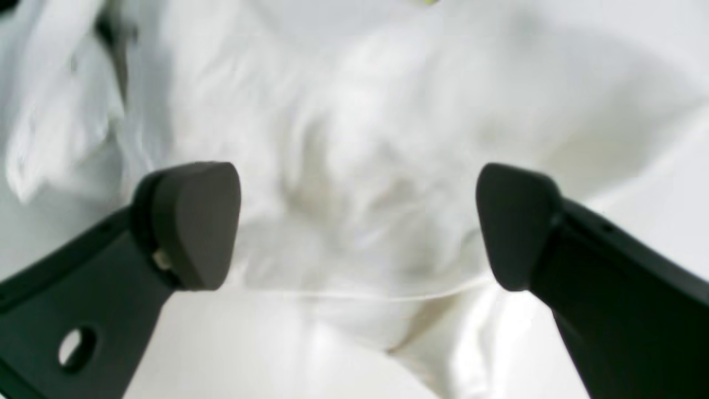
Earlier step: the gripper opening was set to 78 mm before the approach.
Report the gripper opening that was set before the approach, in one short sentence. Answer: The gripper opening was set to 78 mm.
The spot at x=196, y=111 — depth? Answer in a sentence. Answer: The spot at x=196, y=111 lies at roughly 196 mm from the camera.
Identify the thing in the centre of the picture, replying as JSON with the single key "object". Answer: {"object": "white cloth"}
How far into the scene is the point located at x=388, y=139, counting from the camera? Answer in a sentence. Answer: Measured from the camera, the point located at x=388, y=139 is 180 mm away.
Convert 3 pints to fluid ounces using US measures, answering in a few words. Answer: 48 US fluid ounces
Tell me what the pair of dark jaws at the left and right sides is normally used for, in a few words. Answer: grasping and holding objects
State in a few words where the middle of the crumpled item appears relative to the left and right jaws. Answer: between the two jaws
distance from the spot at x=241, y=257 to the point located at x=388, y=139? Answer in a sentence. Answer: The straight-line distance between the spot at x=241, y=257 and the point located at x=388, y=139 is 123 mm.
